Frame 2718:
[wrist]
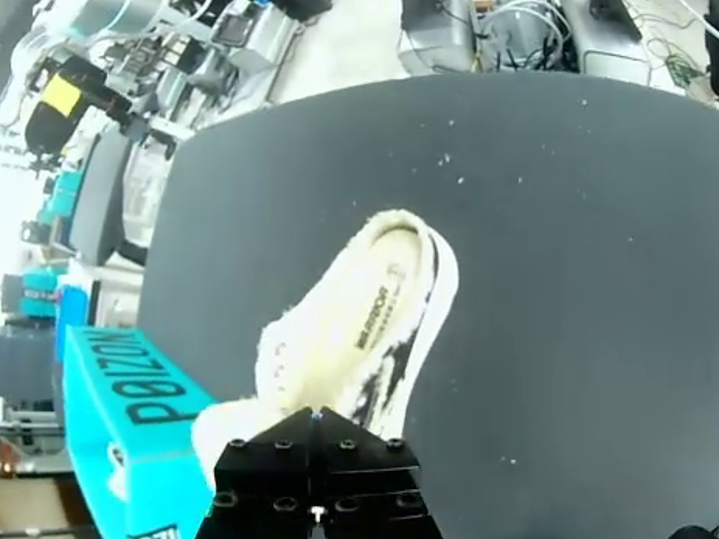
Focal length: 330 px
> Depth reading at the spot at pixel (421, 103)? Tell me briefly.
Estimated at 284 mm.
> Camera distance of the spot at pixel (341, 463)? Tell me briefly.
It's about 74 mm away.
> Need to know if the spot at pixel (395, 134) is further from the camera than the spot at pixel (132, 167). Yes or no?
no
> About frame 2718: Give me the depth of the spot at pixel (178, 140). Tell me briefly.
It's roughly 1124 mm from the lens.
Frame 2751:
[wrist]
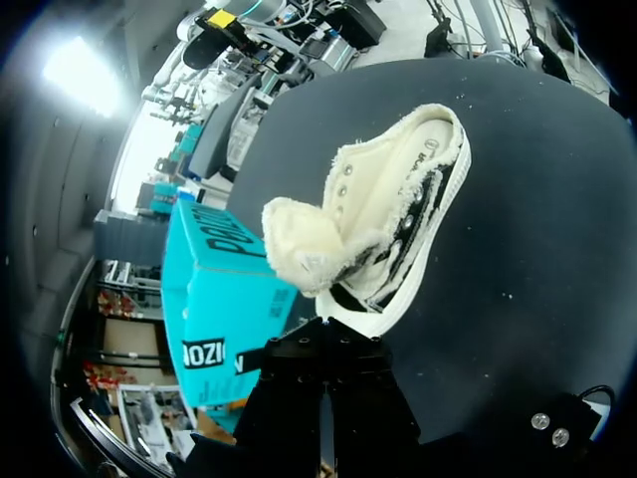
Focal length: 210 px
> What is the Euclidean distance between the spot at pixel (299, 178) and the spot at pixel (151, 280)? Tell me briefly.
roughly 3975 mm
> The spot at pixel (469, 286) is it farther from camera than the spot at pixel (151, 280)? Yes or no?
no
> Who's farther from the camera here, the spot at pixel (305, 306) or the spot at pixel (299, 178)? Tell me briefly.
Farther: the spot at pixel (299, 178)
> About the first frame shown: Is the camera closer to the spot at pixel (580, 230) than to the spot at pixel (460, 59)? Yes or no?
yes
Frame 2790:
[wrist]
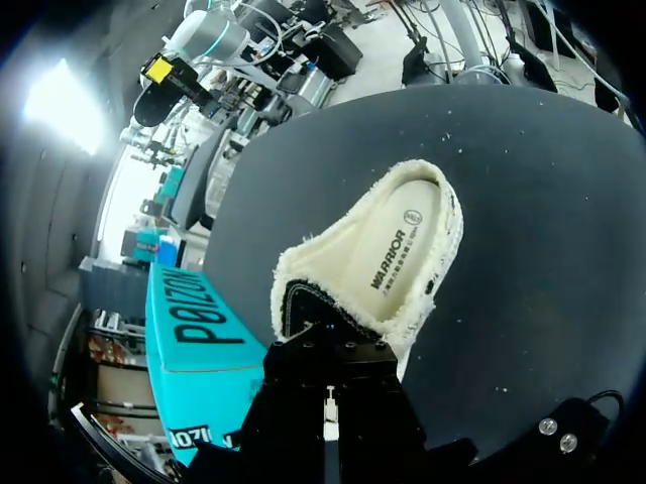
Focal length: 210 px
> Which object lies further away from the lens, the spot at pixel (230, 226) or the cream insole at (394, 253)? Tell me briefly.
I'd go with the spot at pixel (230, 226).
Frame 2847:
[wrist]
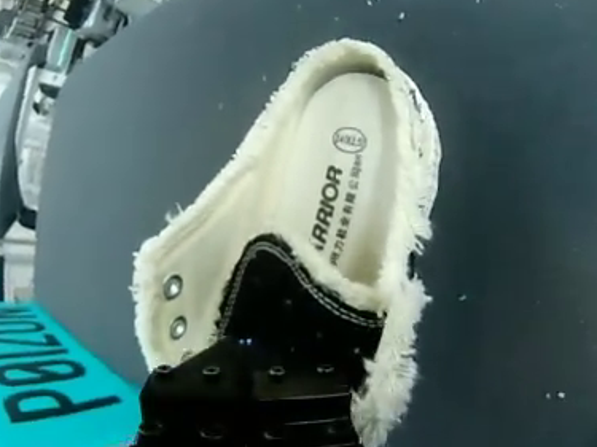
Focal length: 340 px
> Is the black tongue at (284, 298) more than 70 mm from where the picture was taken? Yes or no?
yes
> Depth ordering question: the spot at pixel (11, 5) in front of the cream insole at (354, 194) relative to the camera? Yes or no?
no
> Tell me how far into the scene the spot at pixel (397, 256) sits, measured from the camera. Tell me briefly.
It's about 111 mm away.
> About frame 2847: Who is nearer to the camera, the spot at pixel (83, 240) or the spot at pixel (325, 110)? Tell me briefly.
Going with the spot at pixel (325, 110).
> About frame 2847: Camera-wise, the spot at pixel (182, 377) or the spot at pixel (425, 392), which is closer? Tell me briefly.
The spot at pixel (182, 377) sits closer.
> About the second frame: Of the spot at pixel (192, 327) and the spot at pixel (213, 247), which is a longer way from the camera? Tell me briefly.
My answer is the spot at pixel (213, 247).
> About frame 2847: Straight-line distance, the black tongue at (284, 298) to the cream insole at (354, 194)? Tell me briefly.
Looks like 47 mm.
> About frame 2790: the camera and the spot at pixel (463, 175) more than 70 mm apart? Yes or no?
yes
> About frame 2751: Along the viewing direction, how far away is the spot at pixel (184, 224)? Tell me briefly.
292 mm from the camera.
